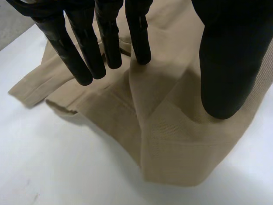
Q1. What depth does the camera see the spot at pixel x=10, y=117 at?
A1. The spot at pixel x=10, y=117 sits about 28.2 cm away.

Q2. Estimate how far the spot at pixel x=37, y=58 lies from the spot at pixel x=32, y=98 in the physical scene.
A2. Approximately 16.0 cm.

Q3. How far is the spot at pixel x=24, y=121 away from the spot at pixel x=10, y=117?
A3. approx 4.4 cm

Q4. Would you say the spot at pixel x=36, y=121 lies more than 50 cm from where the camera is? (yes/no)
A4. No

